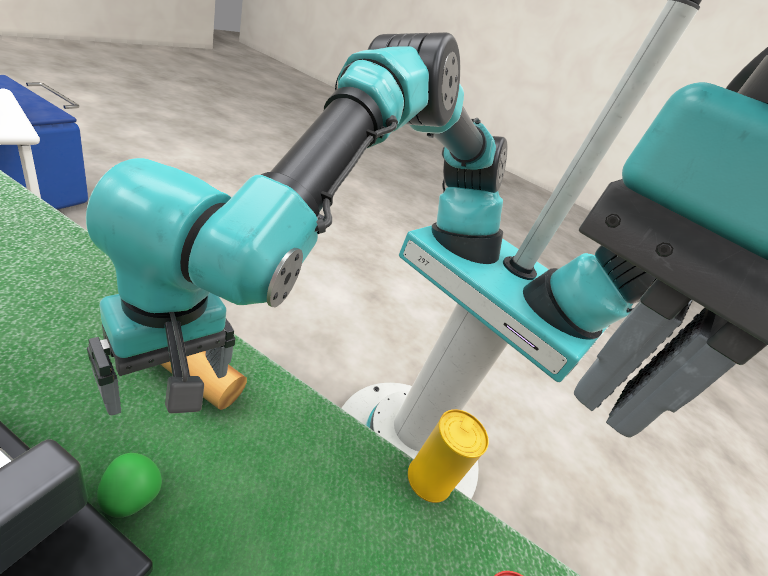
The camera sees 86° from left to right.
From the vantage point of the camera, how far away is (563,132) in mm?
4422

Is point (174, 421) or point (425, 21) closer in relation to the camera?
point (174, 421)

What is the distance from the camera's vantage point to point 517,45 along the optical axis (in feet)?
14.073

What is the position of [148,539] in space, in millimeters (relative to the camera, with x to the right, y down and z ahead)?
(-249, 266, 434)

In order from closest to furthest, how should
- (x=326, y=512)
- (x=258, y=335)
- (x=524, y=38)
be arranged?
(x=326, y=512), (x=258, y=335), (x=524, y=38)

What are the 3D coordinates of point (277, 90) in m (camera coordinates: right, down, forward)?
(-1.174, -2.178, 4.519)

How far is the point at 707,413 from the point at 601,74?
3364mm

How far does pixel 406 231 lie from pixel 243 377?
234.8cm

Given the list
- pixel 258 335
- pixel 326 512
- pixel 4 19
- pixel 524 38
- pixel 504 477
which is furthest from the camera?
pixel 524 38

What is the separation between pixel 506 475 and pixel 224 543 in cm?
132.6

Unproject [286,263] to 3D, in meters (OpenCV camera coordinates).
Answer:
(-0.072, -0.018, 0.302)

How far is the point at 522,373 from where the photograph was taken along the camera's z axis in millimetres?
2029

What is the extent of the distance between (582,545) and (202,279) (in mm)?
1642

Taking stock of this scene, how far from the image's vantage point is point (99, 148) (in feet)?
8.031

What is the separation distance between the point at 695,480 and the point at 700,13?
3938 millimetres

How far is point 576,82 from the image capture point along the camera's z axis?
4186mm

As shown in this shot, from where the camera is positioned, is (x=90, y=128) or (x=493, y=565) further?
(x=90, y=128)

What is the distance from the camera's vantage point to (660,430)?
6.609ft

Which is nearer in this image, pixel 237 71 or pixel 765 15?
pixel 765 15

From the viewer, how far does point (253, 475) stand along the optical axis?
1.698 feet

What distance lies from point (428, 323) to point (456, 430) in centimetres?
159.2

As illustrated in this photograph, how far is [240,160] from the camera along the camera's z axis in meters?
2.901

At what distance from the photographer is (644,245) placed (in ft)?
0.441
